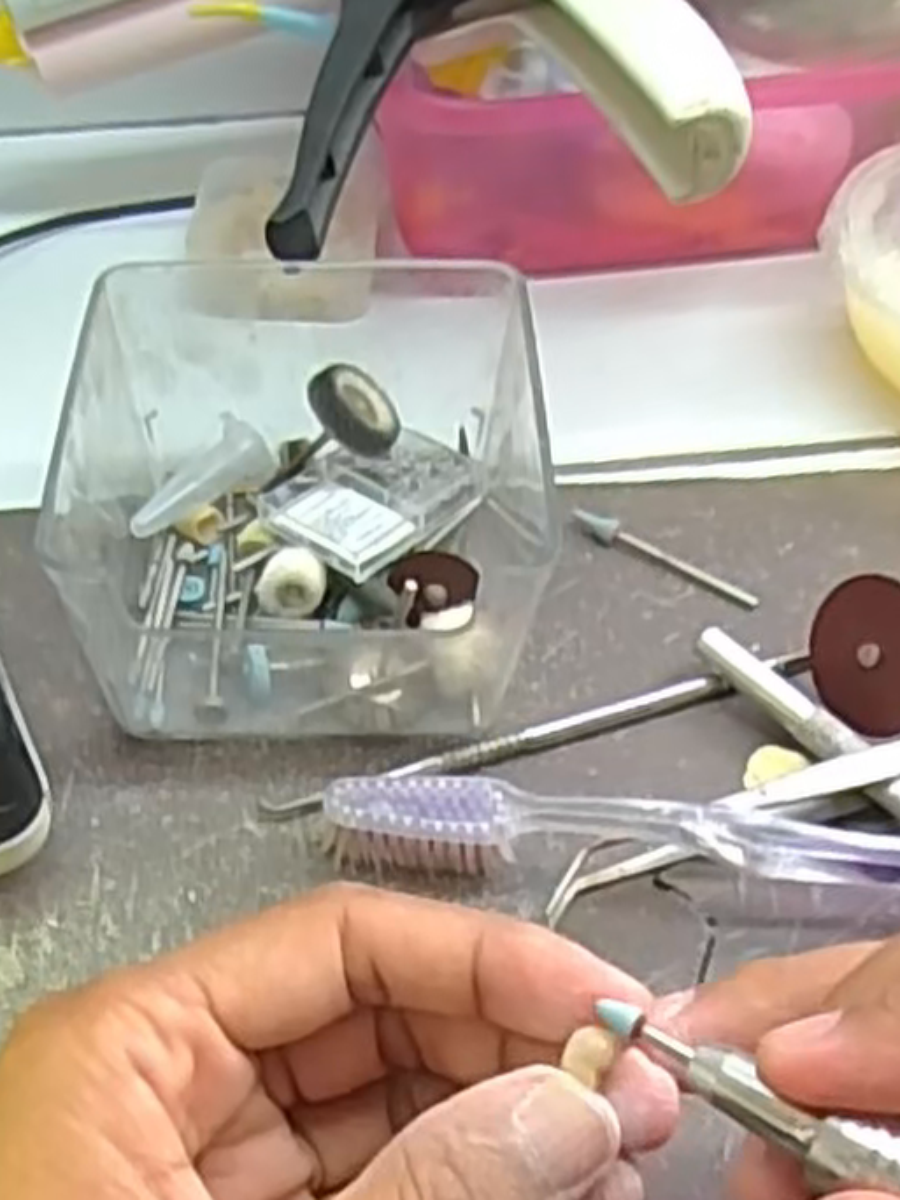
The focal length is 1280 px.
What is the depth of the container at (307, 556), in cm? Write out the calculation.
Edges: (39, 504), (559, 500)
Real size ≈ 11.8 cm
Size in the image = √((559 − 39)² + (504 − 500)²) = 520 px
Distance from the camera = focal length × real size / size in the image = 1280 × 11.8 / 520 = 29.0 cm
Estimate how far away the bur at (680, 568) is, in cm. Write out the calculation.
Edges: (570, 515), (760, 600)
Real size ≈ 5.0 cm
Size in the image = √((760 − 570)² + (600 − 515)²) = 208 px
Distance from the camera = focal length × real size / size in the image = 1280 × 5.0 / 208 = 30.8 cm
